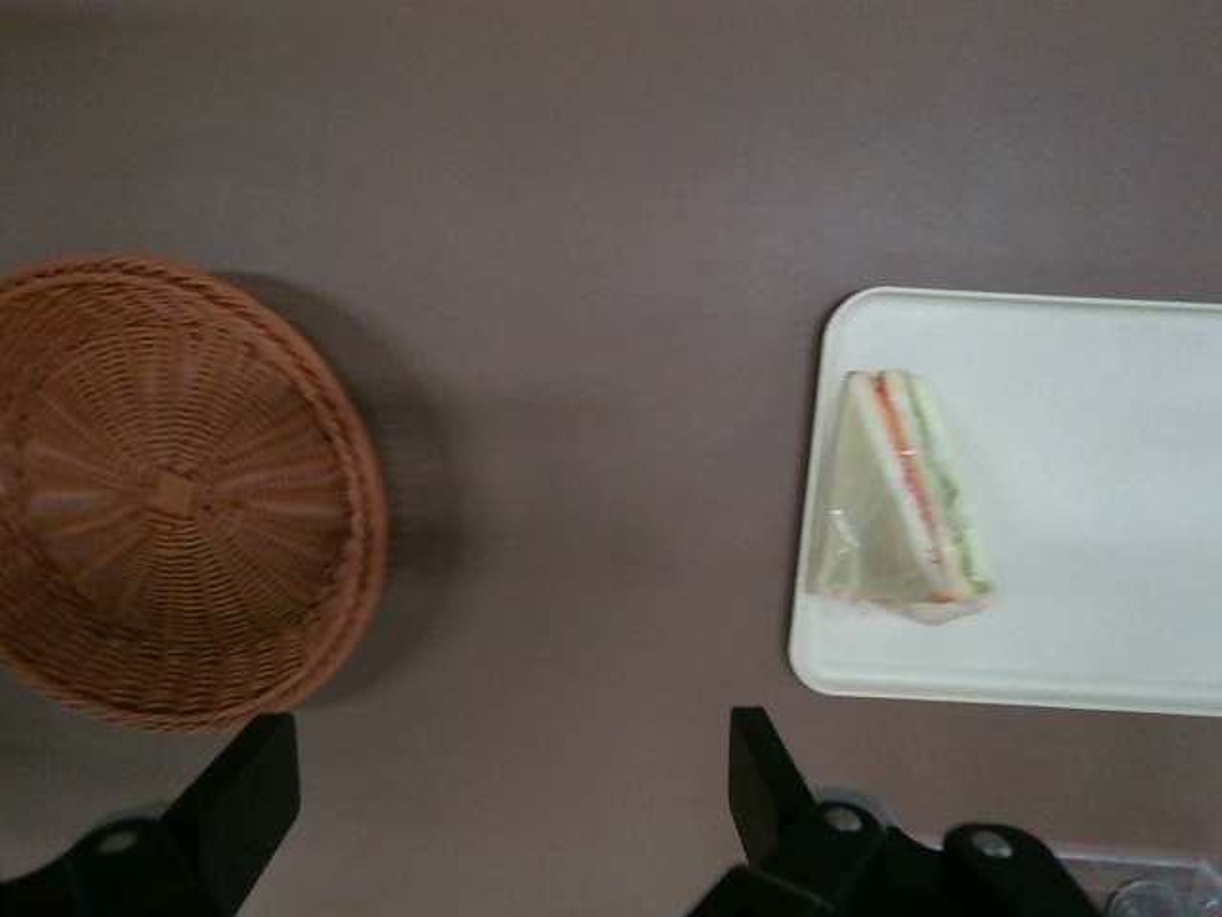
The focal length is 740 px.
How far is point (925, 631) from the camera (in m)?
0.49
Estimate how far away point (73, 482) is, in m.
0.48
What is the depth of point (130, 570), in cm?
48.8
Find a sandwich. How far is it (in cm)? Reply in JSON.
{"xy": [900, 499], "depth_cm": 42.1}
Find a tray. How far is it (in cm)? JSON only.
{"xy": [1089, 572], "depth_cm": 47.9}
